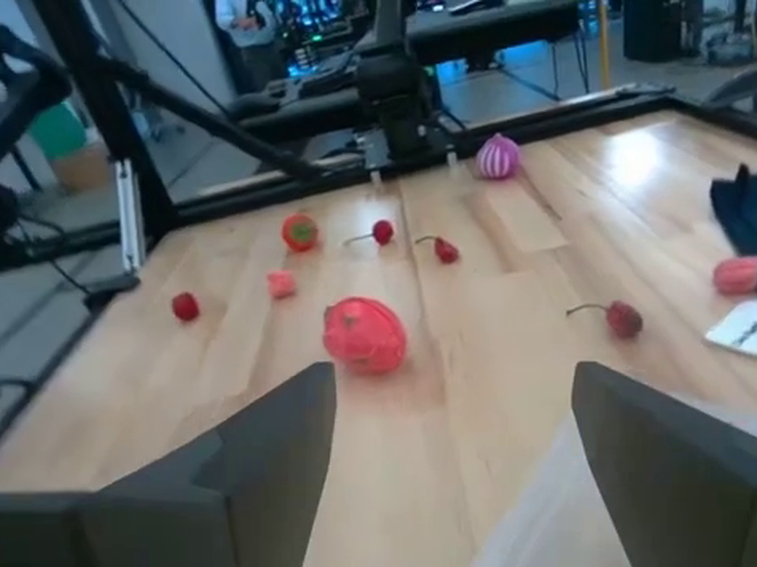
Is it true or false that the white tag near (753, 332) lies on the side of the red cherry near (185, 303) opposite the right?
False.
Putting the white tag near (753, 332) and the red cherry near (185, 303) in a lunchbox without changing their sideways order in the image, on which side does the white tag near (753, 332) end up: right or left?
Right.
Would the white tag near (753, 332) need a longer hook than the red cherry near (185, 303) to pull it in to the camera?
No.
